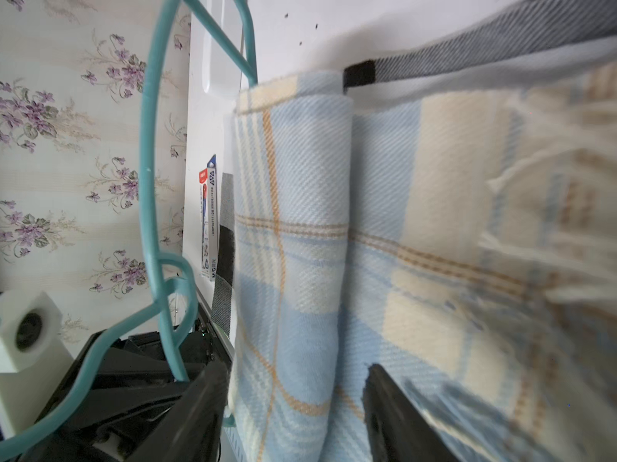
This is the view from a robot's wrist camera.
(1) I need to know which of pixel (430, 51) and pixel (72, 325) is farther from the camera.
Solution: Pixel (72, 325), by depth.
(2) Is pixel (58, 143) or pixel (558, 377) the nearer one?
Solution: Pixel (558, 377) is nearer the lens.
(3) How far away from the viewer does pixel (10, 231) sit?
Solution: Roughly 0.482 m from the viewpoint.
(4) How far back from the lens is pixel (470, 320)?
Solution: That's 0.111 m.
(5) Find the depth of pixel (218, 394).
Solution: Approximately 0.092 m.
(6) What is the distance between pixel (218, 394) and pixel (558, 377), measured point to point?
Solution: I get 0.114 m.
